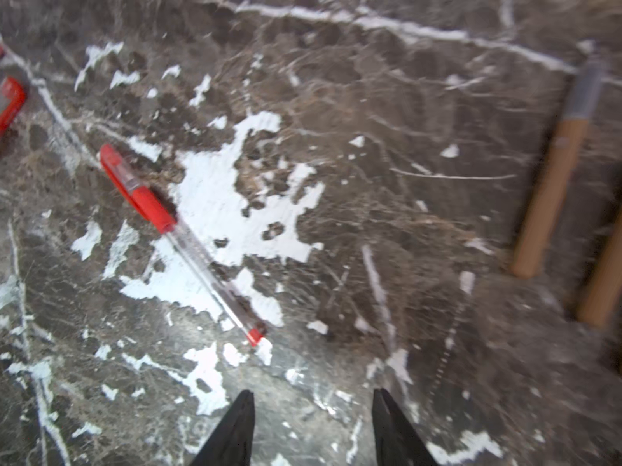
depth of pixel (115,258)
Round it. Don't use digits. seventeen centimetres
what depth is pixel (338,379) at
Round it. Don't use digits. fifteen centimetres
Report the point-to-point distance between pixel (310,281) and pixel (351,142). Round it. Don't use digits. eight centimetres
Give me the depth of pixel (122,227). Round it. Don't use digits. seventeen centimetres
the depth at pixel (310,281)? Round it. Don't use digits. fifteen centimetres
